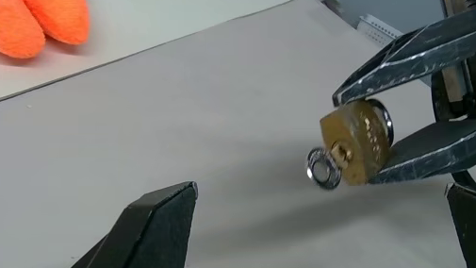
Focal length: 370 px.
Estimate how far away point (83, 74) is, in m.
0.227
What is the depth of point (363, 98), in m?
0.118
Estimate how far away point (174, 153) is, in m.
0.223
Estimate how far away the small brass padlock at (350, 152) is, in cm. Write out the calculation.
Real size: about 2.6 cm
Edges: (350, 103), (350, 184)
Size in the image = 184 - 103 = 81 px
Depth = focal length * real size / size in the image = 370 * 2.6 / 81 = 11.9 cm
